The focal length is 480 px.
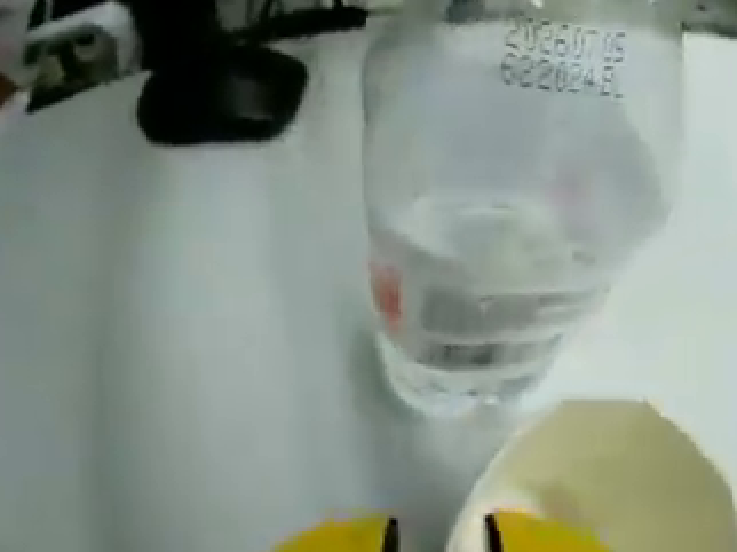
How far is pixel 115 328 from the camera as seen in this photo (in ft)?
0.624

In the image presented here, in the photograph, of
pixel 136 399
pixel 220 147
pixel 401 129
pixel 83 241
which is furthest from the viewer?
pixel 220 147

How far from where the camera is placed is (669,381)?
0.167 metres

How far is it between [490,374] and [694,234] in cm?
16.6

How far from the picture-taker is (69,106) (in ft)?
0.904

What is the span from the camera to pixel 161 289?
0.652ft

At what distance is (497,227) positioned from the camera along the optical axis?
67 mm

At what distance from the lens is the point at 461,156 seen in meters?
0.064

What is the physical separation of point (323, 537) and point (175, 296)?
135 millimetres

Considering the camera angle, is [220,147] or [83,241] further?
[220,147]

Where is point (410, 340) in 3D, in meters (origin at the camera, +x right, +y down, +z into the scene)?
(0.009, 0.014, 0.106)

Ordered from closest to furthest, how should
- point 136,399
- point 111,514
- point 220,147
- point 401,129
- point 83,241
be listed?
point 401,129
point 111,514
point 136,399
point 83,241
point 220,147

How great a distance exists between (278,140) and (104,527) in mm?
195

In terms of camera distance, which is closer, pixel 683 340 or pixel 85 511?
pixel 85 511

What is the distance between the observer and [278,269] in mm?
201

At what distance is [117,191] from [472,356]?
0.210m

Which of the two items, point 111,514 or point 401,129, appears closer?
point 401,129

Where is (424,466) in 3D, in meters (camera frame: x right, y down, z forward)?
(0.019, 0.066, 0.158)

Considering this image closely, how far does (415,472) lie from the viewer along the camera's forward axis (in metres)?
0.157

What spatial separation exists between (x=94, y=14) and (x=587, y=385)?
839 millimetres

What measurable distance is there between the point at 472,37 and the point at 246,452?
0.154m

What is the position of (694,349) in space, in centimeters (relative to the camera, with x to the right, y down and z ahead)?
(13.9, 3.1, 17.3)

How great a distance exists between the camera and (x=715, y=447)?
15.0 centimetres
